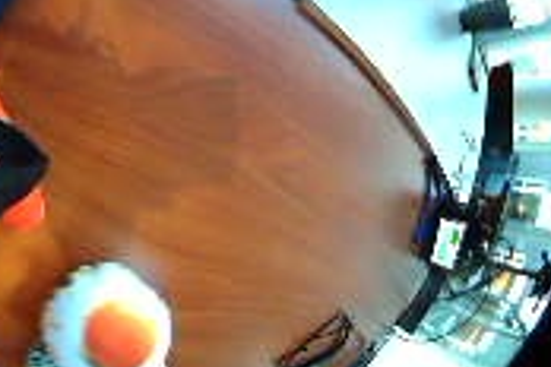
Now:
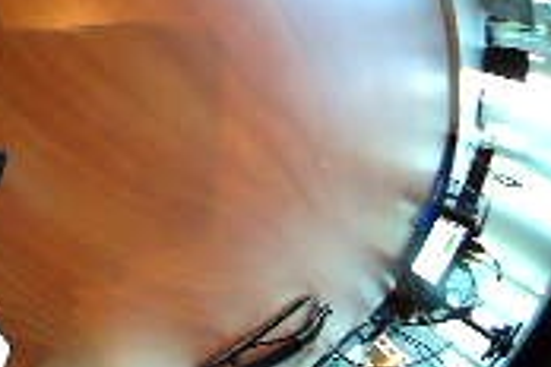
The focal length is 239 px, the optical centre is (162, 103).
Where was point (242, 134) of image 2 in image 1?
[210, 310]
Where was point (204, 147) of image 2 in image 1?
[196, 318]
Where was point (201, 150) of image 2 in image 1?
[195, 319]
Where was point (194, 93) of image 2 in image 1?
[185, 309]
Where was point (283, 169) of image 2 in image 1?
[238, 308]
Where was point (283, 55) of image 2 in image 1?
[217, 282]
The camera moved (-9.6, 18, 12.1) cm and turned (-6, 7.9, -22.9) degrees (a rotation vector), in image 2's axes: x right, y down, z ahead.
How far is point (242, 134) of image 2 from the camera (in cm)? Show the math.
Match in image 1: (210, 310)
Lens distortion: too large to triangulate
Depth by eye ≈ 9.6 cm
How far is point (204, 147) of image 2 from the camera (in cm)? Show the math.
Match in image 1: (196, 318)
Lens distortion: too large to triangulate
Depth by eye ≈ 9.2 cm
